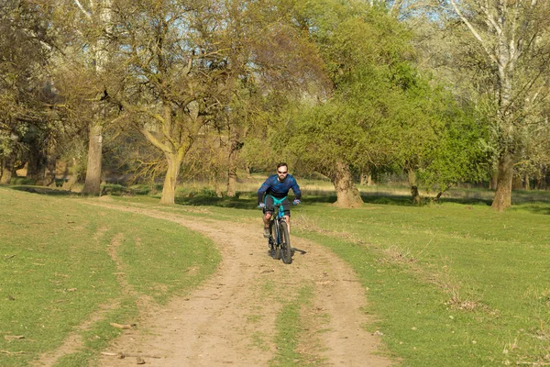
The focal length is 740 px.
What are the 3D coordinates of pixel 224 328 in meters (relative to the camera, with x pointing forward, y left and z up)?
(10.66, 0.73, -2.09)

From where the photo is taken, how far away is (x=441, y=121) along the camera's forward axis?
172ft

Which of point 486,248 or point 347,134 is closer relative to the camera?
point 486,248

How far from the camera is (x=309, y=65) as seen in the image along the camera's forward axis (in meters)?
42.9

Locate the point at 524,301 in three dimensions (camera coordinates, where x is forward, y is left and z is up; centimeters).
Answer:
(1338, -452, -213)

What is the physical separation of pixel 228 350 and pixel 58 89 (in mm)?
35531

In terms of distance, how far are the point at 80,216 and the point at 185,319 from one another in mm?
16488

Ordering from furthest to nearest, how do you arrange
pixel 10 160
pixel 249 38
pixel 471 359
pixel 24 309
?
1. pixel 10 160
2. pixel 249 38
3. pixel 24 309
4. pixel 471 359

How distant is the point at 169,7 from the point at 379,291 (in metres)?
26.1

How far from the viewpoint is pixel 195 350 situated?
9.40 metres

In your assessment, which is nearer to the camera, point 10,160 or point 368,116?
point 368,116

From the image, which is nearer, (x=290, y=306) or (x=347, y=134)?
(x=290, y=306)

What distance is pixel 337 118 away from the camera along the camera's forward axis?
44.7 metres

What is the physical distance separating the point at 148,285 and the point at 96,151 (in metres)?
37.8

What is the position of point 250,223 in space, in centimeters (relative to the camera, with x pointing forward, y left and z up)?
(2942, 97, -159)

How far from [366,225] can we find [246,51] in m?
11.5

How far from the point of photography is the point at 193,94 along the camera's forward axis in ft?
124

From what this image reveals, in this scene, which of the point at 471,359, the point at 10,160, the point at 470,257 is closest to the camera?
the point at 471,359

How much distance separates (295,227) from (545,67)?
1041 inches

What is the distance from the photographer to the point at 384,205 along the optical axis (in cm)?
5462

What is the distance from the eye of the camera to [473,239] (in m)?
28.0

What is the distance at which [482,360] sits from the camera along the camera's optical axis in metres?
8.97

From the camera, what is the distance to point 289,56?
39688 mm
